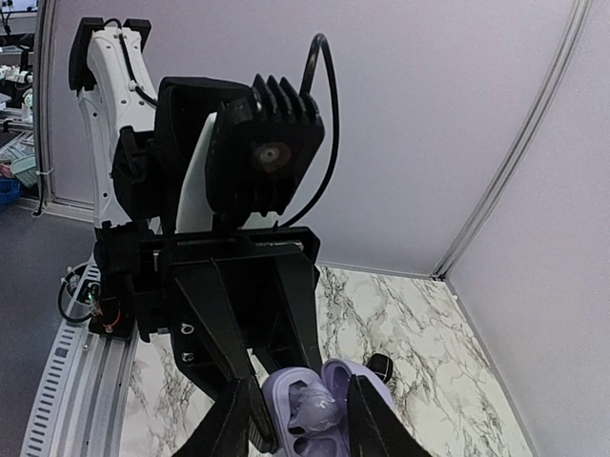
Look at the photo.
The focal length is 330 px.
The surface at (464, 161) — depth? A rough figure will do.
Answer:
It's 69 centimeters away.
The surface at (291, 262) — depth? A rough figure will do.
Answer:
It's 15 centimeters away.
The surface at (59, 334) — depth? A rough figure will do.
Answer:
It's 38 centimeters away.
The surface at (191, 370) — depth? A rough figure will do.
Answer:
It's 14 centimeters away.
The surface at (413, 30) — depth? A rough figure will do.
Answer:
It's 50 centimeters away.
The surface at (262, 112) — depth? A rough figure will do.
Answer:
It's 10 centimeters away.
